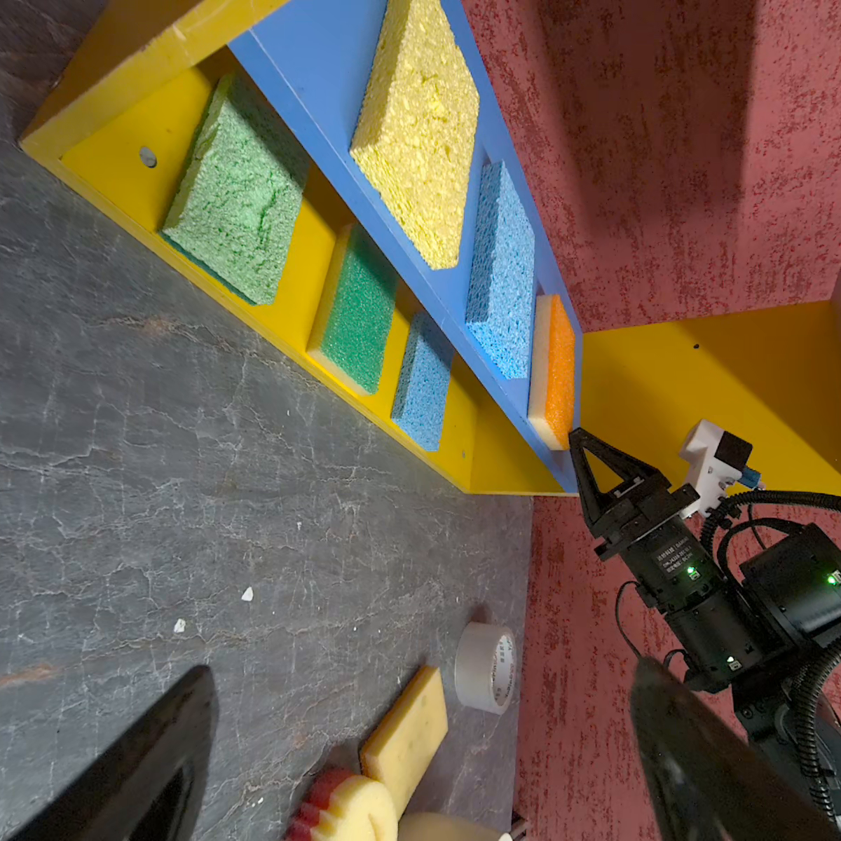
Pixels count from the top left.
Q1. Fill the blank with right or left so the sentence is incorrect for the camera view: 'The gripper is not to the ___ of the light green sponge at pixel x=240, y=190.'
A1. Right.

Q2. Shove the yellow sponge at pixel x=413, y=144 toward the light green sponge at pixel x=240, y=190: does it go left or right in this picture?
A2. Left.

